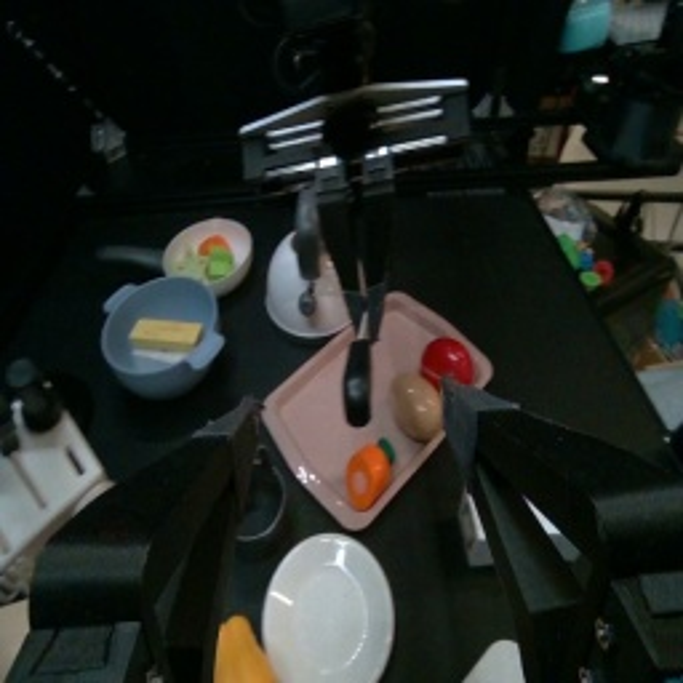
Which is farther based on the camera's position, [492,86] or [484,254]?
[492,86]

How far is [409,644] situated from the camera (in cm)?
30.4

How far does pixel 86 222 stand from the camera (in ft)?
2.04

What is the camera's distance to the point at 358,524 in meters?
0.35

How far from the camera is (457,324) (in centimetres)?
48.3

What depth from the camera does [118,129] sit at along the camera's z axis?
72.9 cm

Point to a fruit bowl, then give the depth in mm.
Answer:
(209,254), 521 mm

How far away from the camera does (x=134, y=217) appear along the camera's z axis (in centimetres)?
62.3

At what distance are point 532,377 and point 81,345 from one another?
503 mm

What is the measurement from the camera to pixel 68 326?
49.7cm

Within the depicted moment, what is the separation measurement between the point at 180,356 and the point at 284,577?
20.4cm

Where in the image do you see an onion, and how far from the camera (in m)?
(420,406), 0.382 m

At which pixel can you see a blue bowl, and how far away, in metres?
[161,334], 0.432 metres

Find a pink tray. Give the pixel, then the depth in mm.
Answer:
[310, 428], 409 mm

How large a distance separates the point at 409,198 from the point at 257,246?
0.24m

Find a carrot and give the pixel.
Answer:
[372, 476]

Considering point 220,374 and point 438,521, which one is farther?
point 220,374

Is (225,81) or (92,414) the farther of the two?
(225,81)

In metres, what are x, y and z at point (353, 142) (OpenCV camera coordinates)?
(0.007, -0.095, 0.261)

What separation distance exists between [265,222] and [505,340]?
0.35 metres

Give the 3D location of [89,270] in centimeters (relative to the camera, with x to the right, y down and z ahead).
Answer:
(-33.9, -7.5, 55.5)

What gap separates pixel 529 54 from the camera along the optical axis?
0.70 metres

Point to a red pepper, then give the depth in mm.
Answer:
(452,361), 402 mm
